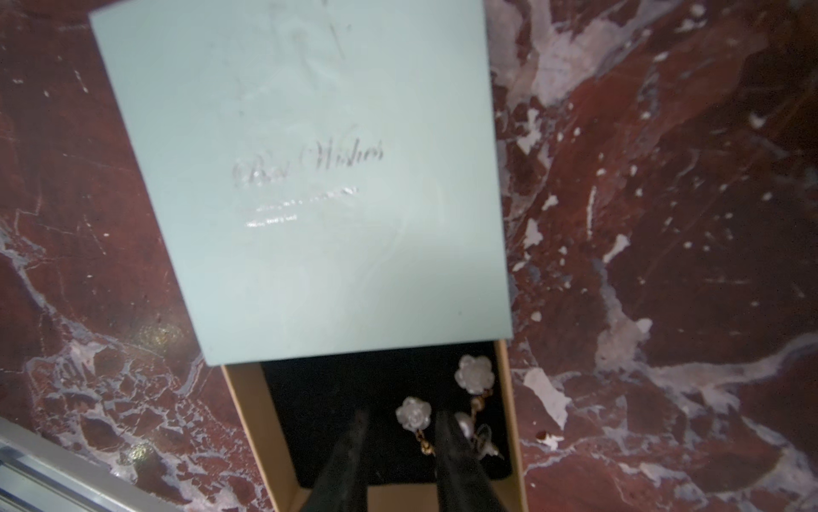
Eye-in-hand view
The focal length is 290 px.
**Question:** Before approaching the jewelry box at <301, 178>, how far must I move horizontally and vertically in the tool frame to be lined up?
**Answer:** 2.5 cm left / 7.2 cm up

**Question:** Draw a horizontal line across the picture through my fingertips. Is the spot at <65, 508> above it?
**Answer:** No

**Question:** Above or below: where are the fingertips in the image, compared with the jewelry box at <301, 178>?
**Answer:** Below

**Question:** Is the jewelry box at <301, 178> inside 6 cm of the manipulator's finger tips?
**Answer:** No

